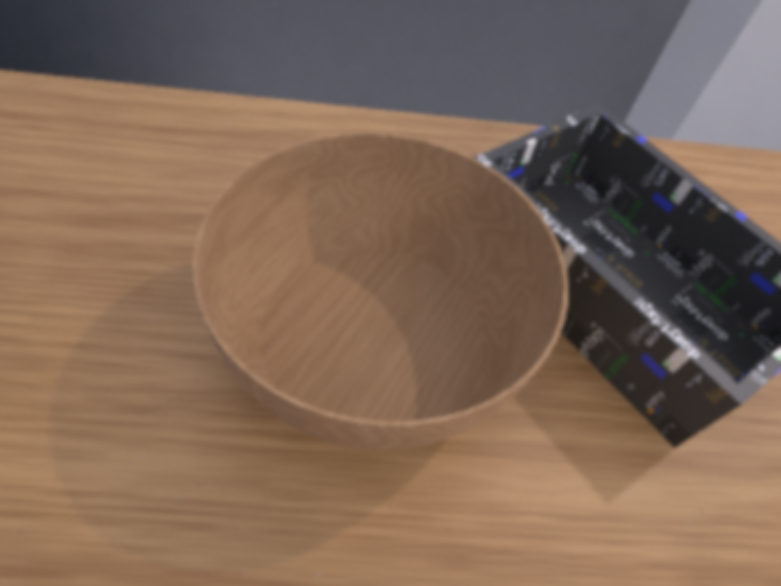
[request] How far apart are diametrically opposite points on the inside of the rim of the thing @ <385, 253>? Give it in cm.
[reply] About 15 cm.
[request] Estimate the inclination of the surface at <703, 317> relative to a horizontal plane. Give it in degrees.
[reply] About 0 deg.
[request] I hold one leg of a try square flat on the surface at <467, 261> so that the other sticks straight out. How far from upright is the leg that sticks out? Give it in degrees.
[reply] About 61 deg.
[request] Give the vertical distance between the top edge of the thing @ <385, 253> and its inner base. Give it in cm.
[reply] About 6 cm.
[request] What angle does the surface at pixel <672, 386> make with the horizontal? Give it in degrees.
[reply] About 90 deg.
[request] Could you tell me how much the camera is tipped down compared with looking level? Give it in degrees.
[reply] About 52 deg.
